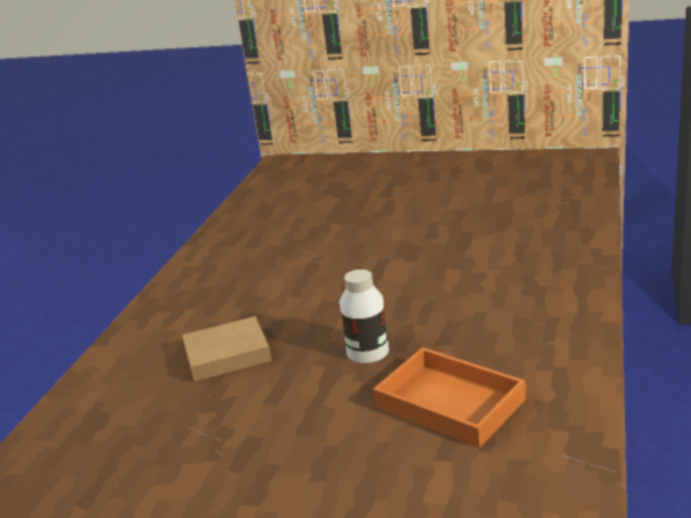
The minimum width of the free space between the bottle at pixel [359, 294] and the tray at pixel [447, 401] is 49 millimetres.
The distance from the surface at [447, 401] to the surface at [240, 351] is 250 millimetres.
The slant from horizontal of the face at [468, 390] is 0°.
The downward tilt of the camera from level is 27°.
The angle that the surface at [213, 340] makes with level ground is 0°.
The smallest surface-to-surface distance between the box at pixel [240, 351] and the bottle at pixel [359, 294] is 88 millimetres.
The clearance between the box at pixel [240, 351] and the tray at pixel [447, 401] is 159 millimetres.
